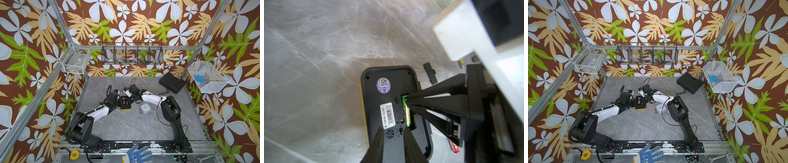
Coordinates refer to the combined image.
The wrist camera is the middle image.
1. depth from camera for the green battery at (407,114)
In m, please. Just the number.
0.147
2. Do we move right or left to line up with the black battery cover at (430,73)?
right
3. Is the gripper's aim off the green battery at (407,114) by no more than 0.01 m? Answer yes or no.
no
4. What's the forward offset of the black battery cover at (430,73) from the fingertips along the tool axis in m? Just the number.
0.156
